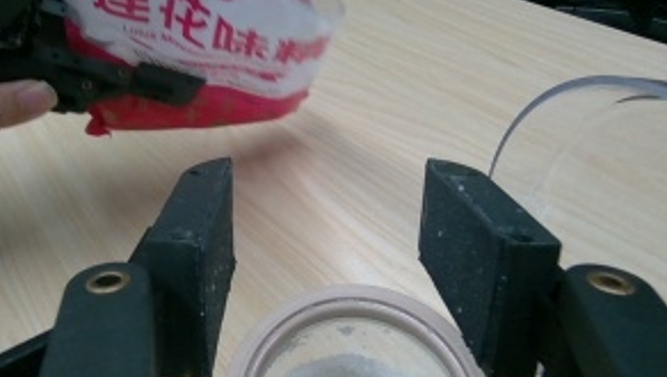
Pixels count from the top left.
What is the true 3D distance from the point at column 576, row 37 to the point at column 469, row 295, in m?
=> 0.455
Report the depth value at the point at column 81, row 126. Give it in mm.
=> 393
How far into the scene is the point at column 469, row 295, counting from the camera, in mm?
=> 86
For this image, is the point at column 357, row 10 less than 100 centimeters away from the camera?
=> yes
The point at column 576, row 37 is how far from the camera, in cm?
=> 46.5
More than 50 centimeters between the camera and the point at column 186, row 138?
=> no
